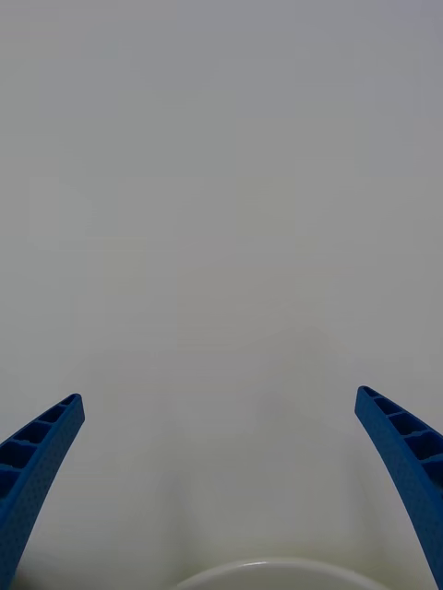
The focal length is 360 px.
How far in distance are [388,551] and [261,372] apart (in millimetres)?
130

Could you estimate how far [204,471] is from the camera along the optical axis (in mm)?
220

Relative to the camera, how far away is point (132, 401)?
22.1 cm

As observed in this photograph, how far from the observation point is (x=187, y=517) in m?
0.23

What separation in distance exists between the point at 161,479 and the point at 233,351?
9.5cm

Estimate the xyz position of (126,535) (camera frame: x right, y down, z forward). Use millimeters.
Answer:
(-62, 159, 237)

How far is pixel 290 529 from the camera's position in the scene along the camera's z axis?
0.22 metres

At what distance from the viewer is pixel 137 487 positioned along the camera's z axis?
0.753 feet

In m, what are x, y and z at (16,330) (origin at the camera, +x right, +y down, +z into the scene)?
(-0.130, 0.022, 0.229)

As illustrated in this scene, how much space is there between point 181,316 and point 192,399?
50 mm

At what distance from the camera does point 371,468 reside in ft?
0.68

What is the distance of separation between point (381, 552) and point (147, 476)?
14.7 centimetres

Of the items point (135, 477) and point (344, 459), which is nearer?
point (344, 459)

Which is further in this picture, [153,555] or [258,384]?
[153,555]

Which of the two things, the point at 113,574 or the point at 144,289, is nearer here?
the point at 144,289

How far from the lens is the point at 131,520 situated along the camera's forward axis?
0.23 m

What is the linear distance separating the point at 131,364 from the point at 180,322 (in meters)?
0.04

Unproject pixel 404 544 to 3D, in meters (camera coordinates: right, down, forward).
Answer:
(0.107, 0.145, 0.209)

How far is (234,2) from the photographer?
19.9 centimetres

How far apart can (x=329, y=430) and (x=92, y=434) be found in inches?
5.75

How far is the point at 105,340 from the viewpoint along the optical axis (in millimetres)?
220
